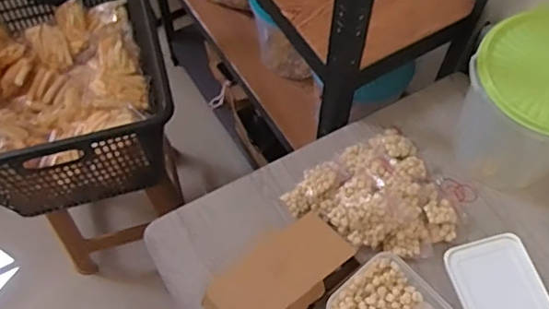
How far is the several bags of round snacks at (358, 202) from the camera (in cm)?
79.9
